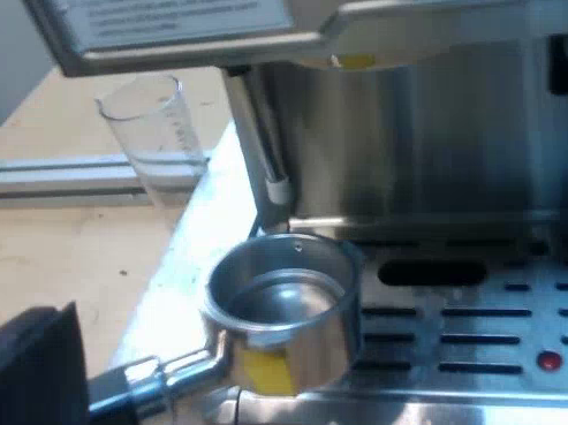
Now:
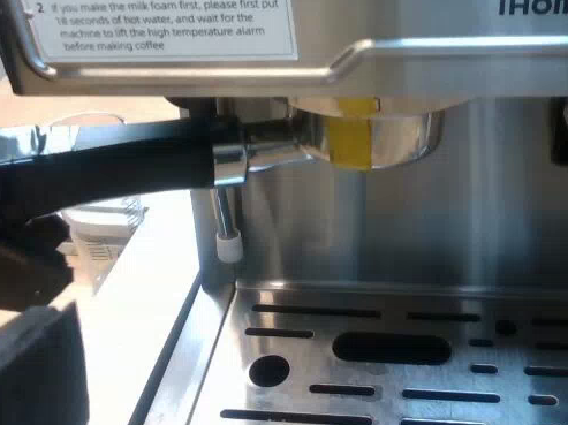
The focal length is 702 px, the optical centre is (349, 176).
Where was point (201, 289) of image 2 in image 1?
[259, 229]
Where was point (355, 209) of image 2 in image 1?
[390, 148]
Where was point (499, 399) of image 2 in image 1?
[530, 313]
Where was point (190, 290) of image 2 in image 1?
[251, 230]
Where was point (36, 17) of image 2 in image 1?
[69, 12]
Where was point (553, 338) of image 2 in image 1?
out of view
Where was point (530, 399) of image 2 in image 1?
[559, 312]
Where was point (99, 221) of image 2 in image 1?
[168, 173]
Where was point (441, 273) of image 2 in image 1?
[478, 201]
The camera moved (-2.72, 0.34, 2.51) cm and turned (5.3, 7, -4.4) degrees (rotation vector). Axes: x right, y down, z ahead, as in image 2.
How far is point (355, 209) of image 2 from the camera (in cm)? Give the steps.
In image 1: (390, 148)
Lens distortion: small
With the camera's turn undone = (390, 148) rotated by (-5.3, -7, 4.4) degrees = (304, 213)
Disparity in x = 304 - 355 = -51 px
Pixels from centre = 304 - 349 = -45 px
Depth = (focal length * move right - pixels from centre * move ahead) / disparity = (702 * (-2.72) - (-45) * 2.51) / (-51) = (-1909.44 - (-112.95)) / (-51) = -1796.49 / (-51) = 35.2 cm
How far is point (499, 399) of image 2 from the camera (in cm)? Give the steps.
In image 1: (530, 313)
Lens distortion: small
With the camera's turn undone = (530, 313) rotated by (-5.3, -7, 4.4) degrees = (431, 388)
Disparity in x = 431 - 499 = -68 px
Pixels from centre = 431 - 349 = 82 px
Depth = (focal length * move right - pixels from centre * move ahead) / disparity = (702 * (-2.72) - 82 * 2.51) / (-68) = (-1909.44 - 205.82) / (-68) = -2115.26 / (-68) = 31.1 cm
